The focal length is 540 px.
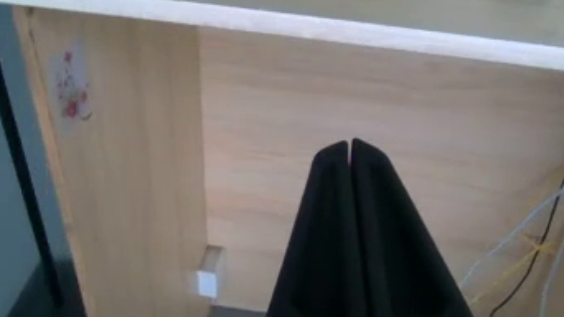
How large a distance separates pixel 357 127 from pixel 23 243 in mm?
1004

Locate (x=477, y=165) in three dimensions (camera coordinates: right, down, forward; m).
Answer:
(0.364, 0.016, 0.990)

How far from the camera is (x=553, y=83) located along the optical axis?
2.882 ft

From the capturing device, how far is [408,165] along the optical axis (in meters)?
1.006

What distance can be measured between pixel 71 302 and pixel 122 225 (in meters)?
0.677

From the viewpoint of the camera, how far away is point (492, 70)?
2.884 feet

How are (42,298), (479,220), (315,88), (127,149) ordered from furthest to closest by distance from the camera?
1. (42,298)
2. (479,220)
3. (315,88)
4. (127,149)

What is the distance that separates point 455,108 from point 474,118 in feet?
0.129

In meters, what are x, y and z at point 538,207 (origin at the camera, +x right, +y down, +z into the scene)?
(0.495, 0.096, 1.011)

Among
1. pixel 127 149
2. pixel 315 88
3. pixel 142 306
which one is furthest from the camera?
pixel 315 88

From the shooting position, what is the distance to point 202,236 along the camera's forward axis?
1120 mm

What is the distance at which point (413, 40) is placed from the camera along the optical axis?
40.4cm

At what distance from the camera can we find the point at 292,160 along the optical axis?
3.369ft

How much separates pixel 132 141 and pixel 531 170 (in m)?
0.717

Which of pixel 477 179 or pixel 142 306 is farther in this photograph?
pixel 477 179

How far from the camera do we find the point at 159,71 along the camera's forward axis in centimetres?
76.8

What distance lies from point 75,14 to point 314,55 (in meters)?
0.450

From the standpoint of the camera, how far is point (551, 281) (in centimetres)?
101.7

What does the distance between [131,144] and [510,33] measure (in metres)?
0.484

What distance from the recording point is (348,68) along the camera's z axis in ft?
2.984

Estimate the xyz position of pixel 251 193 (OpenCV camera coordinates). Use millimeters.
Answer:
(-66, 76, 1084)

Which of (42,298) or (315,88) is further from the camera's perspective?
(42,298)

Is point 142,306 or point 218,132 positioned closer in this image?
point 142,306
